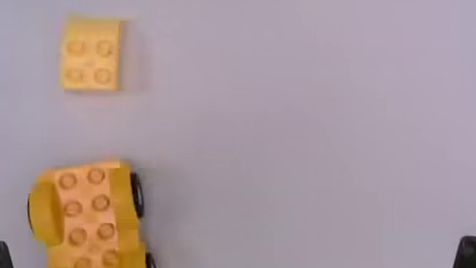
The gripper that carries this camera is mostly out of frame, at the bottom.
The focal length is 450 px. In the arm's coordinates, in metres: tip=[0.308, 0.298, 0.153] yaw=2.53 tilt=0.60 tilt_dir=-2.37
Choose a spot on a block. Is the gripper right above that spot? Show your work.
Block: pixel (90, 43)
Where the gripper would land: (198, 196)
Gap right in the picture ≈ -0.065 m
Gap up in the picture ≈ 0.090 m
Picture right, in the arm's axes = (cos(yaw), sin(yaw)) = (cos(2.53), sin(2.53)) = (-0.819, 0.574)
Picture up, in the arm's axes = (-sin(yaw), cos(yaw)) = (-0.574, -0.819)
Move = gap right × picture right + gap up × picture up = -0.065 × (-0.819, 0.574) + 0.090 × (-0.574, -0.819) = (0.002, -0.111) m
New position = tip + move = (0.308, 0.298) + (0.002, -0.111) = (0.310, 0.187) m
Length of the move = √(0.002² + (-0.111)²) = 0.111 m
Lined up (within 0.02 m)? 0.111 ≥ 0.02, so no
